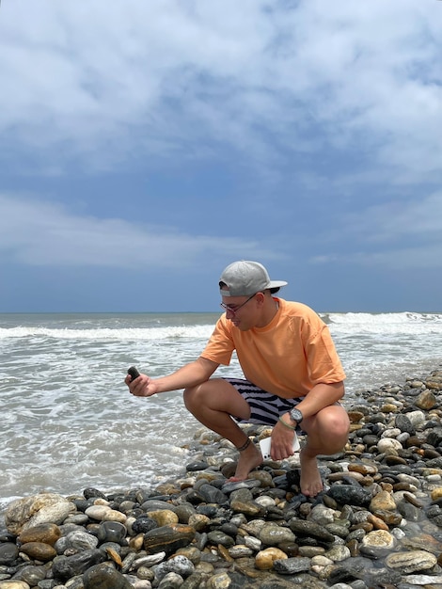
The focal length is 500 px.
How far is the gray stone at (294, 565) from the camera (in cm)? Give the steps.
Opposite edges: (273, 569), (310, 562)
Physical span ≈ 20.3 cm
Span in pixels = √((310 − 273)² + (569 − 562)²) = 38 px
Depth = focal length × physical span / span in pixels = 500 × 20.3 / 38 = 267.1 cm
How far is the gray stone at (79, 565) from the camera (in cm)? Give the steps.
Opposite edges: (53, 575), (104, 552)
Physical span ≈ 30.9 cm
Span in pixels = √((104 − 53)² + (575 − 552)²) = 56 px
Depth = focal length × physical span / span in pixels = 500 × 30.9 / 56 = 275.9 cm
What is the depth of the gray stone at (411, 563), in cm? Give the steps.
Opposite edges: (386, 565), (437, 559)
Physical span ≈ 27.2 cm
Span in pixels = √((437 − 386)² + (565 − 559)²) = 51 px
Depth = focal length × physical span / span in pixels = 500 × 27.2 / 51 = 266.7 cm
